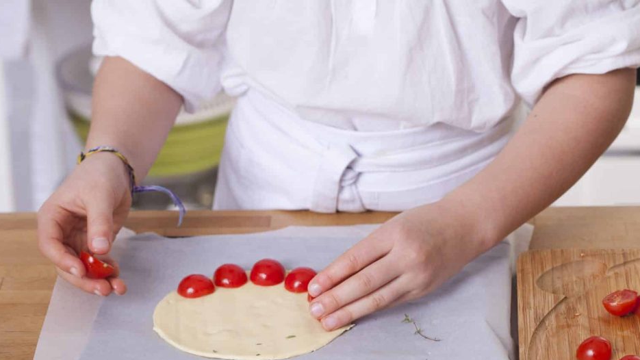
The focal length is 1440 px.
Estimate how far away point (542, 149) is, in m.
1.13
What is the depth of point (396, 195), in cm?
123.1
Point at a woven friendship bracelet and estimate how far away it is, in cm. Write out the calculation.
Pixel: (133, 178)
Edges: (90, 148), (184, 211)
Span in pixels = sqrt((184 - 90)^2 + (211 - 148)^2) = 113 px
Actual span ≈ 9.2 cm
Distance = focal length * actual span / span in pixels = 1440 * 9.2 / 113 = 117.2 cm
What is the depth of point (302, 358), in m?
1.06
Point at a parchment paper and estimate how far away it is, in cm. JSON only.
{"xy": [372, 357], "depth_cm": 105.3}
